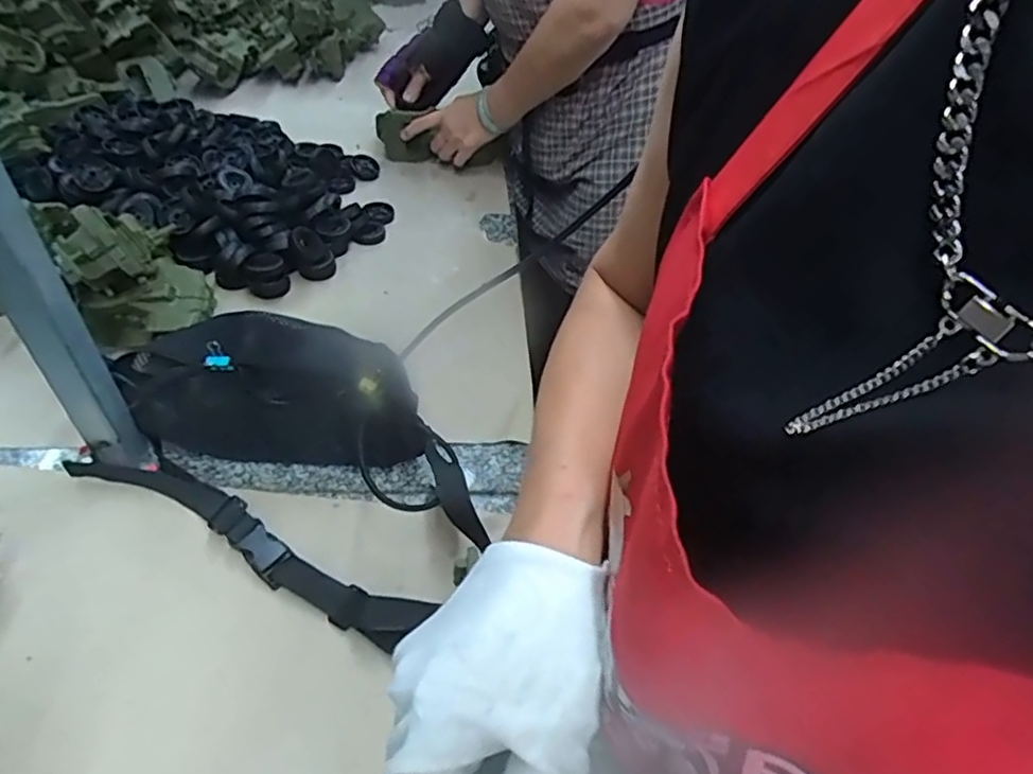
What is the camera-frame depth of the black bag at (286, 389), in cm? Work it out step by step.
Edges: (115, 381), (413, 393)
Physical span across the line of sight ≈ 27.6 cm
Apparent span = √((413 - 115)² + (393 - 381)²) = 298 px
Focal length ≈ 660 px
Distance = focal length · physical span / apparent span = 660 · 27.6 / 298 = 61.1 cm
